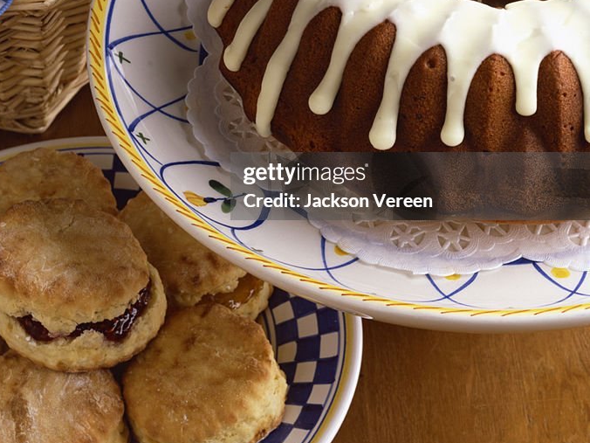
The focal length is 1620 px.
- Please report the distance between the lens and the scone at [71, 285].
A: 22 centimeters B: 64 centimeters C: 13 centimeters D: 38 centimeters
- B
